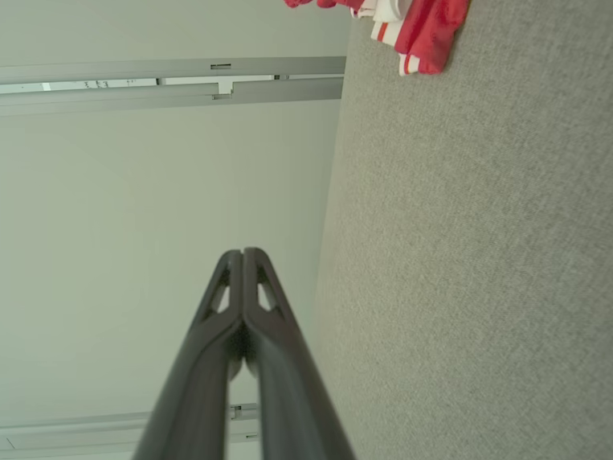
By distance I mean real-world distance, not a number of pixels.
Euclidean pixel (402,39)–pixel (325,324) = 14.1 inches.
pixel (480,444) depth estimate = 9.2 inches.
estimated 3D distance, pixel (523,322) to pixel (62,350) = 41.7 inches.
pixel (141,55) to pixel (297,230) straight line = 18.5 inches.
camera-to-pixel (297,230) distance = 35.1 inches.
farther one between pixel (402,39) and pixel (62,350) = Pixel (62,350).
